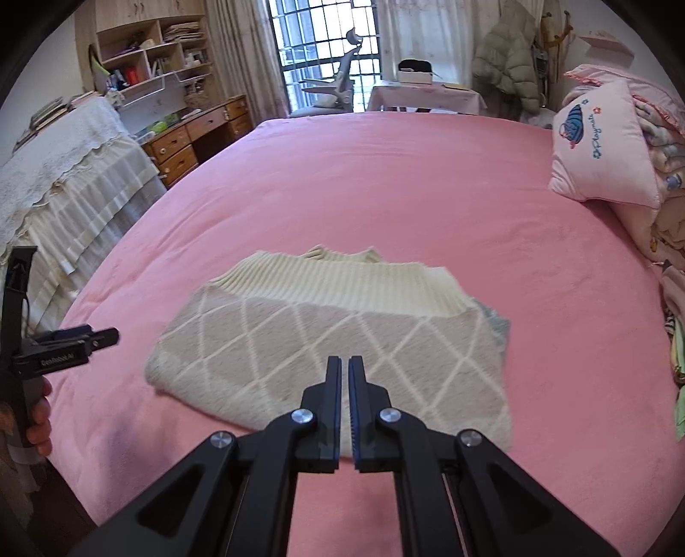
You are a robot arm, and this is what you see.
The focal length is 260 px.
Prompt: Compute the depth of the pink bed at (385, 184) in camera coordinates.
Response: About 54.8 centimeters.

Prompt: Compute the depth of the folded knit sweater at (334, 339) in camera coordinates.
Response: About 29.6 centimeters.

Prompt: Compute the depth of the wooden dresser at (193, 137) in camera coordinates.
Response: About 131.4 centimeters.

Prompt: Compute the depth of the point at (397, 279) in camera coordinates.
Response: About 36.0 centimeters.

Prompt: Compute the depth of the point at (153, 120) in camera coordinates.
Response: About 132.2 centimeters.

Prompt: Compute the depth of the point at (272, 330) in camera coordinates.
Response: About 30.9 centimeters.

